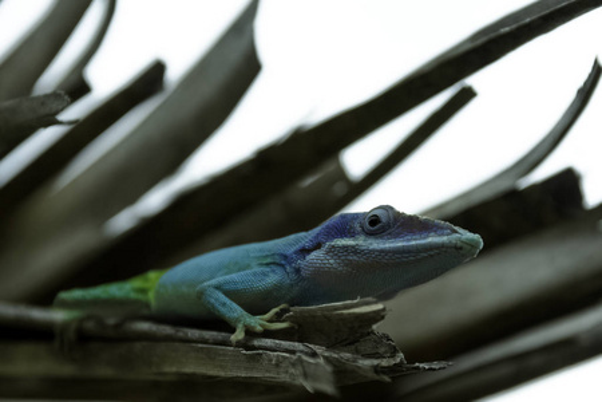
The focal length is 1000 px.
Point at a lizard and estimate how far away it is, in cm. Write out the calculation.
Location: (290, 274)
Endpoints: (58, 306), (479, 237)
Span in pixels = sqrt((479 - 58)**2 + (306 - 237)**2) = 427 px
Physical span ~ 8.0 cm
Depth = focal length * physical span / span in pixels = 1000 * 8.0 / 427 = 18.7 cm
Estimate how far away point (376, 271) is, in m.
0.176
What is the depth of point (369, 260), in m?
0.177
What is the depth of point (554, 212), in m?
0.219
